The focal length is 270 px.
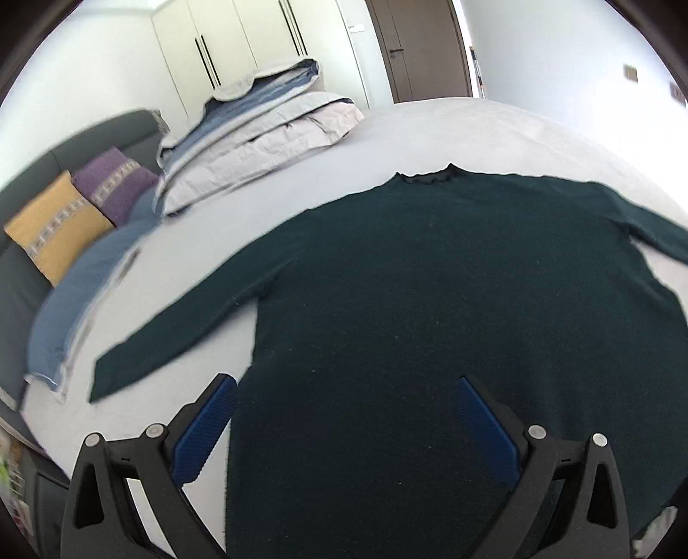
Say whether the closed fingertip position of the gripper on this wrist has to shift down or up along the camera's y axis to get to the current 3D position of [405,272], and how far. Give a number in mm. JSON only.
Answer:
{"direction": "up", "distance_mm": 58}

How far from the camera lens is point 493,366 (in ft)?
0.545

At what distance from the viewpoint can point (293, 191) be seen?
526 millimetres

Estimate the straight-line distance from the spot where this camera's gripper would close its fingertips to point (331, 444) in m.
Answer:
0.074

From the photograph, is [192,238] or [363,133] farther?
[363,133]

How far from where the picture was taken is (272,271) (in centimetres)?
31.3

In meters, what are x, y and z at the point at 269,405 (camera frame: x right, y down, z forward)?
(-0.059, 0.087, 0.194)

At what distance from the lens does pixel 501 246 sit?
0.787ft

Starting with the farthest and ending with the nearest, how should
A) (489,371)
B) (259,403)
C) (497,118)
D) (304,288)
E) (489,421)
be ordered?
(497,118) → (304,288) → (259,403) → (489,371) → (489,421)

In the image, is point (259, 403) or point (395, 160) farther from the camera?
point (395, 160)

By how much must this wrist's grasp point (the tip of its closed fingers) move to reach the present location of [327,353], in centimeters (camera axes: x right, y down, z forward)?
(-1.3, 1.2, 8.6)

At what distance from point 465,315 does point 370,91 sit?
9.020ft

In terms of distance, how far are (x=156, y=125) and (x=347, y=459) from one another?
210.6cm

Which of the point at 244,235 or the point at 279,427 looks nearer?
the point at 279,427

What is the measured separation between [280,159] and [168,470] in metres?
0.789

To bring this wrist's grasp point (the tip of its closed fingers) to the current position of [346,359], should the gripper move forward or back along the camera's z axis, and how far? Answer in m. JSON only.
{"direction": "forward", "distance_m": 0.077}

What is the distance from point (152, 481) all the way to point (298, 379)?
16.5cm

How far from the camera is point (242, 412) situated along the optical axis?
0.194 meters

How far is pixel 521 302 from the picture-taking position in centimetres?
19.3

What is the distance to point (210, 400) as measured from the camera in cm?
8.6

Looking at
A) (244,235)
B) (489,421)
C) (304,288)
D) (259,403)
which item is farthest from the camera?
(244,235)

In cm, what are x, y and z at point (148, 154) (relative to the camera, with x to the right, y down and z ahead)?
(-119.5, -87.4, 110.9)

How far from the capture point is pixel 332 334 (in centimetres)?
22.9

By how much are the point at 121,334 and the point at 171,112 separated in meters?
2.334

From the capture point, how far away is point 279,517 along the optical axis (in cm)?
12.8

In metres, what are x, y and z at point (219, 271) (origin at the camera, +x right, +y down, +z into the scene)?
(-0.182, -0.038, 0.359)

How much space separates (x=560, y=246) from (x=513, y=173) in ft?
0.672
